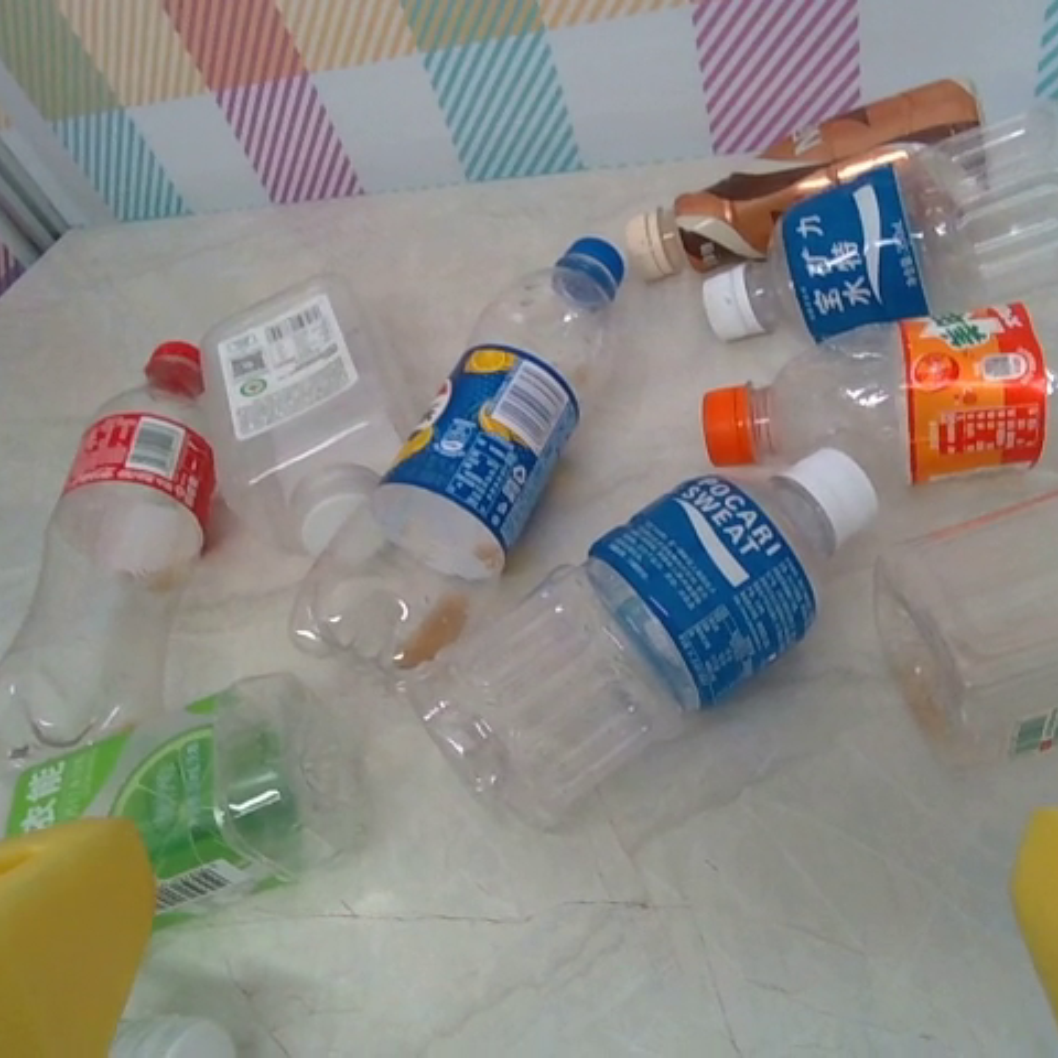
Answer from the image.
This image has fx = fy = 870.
If the white cap seen at (730, 309) had been mistakenly moved to exactly where the blue-capped bottle seen at (391, 594) is, which way would it need to go back in the image, left or right?
(A) right (B) left
(A)
Using screen coordinates where y increases downward, is the dy needed to move a cursor from the red cap seen at (730, 435) to the blue-capped bottle seen at (391, 594) positive or negative?
(A) positive (B) negative
(A)
Looking from the camera, should the label 'the red cap seen at (730, 435) is on the right of the blue-capped bottle seen at (391, 594)' be rejected?
(A) no (B) yes
(A)
If the hand sits mid-frame, which side of it, left or right, has less room to spare because of the red cap seen at (730, 435)?
(A) left (B) right
(B)
If each object's y is its pixel distance from the top edge of the image, which is farther from zero, the blue-capped bottle seen at (391, 594) or the red cap seen at (730, 435)?
(A) the red cap (B) the blue-capped bottle
(B)
